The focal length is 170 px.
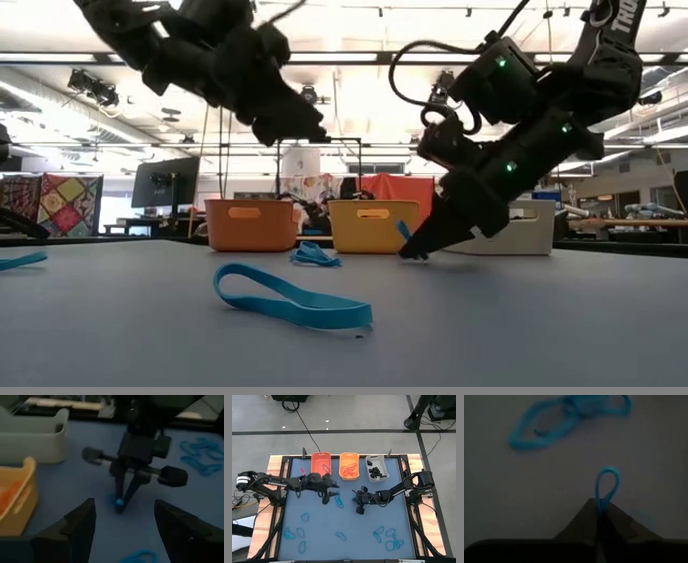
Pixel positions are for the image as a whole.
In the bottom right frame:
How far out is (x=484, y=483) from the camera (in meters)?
0.122

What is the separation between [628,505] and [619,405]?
110mm

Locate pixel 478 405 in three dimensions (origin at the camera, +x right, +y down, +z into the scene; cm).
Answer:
(-9.6, -7.2, 16.4)

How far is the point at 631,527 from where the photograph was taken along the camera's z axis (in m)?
0.066

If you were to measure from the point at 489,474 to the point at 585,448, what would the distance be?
0.254 ft

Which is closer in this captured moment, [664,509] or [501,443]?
[664,509]

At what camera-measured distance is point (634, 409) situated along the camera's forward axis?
0.167m

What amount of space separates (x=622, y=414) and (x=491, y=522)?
147mm

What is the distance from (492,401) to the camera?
0.550 feet

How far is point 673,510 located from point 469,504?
0.141 meters

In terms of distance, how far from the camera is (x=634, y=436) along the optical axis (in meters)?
0.149

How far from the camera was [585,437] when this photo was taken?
147 millimetres

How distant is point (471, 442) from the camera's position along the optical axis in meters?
0.141

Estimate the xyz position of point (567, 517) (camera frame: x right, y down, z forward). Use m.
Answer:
(-0.006, 0.026, 0.111)

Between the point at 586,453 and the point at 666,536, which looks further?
the point at 586,453

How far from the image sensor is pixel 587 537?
5.8cm

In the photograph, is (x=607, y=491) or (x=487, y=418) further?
(x=487, y=418)
